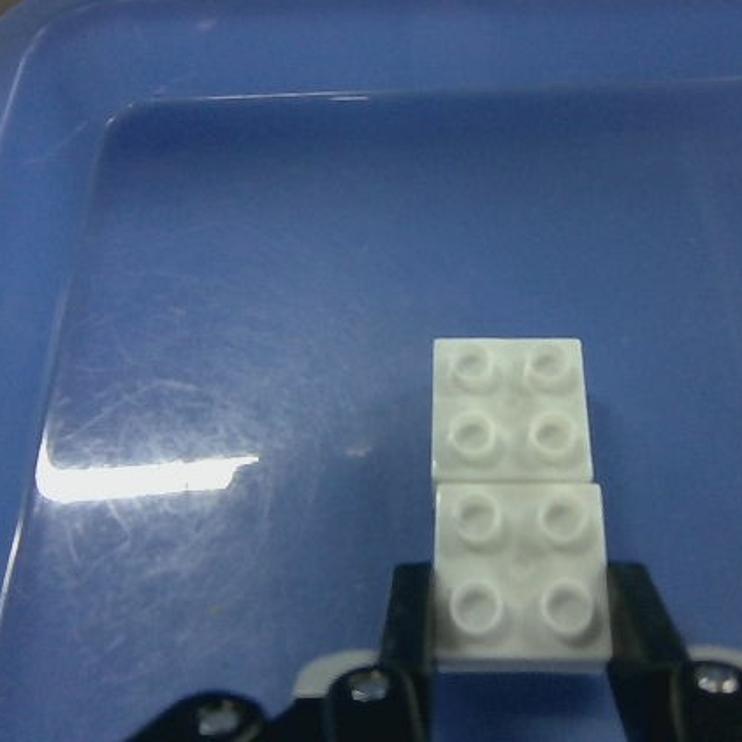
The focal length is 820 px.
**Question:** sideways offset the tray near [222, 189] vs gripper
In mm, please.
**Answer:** Just about 77 millimetres left.

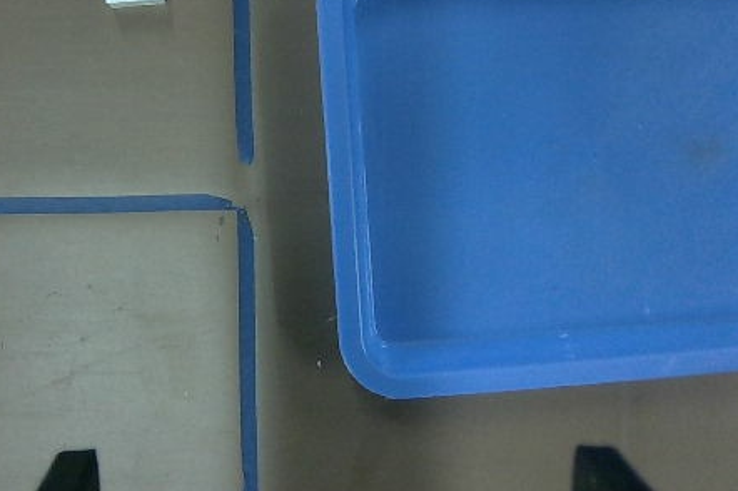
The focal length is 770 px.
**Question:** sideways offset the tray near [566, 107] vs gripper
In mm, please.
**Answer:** Just about 160 millimetres right.

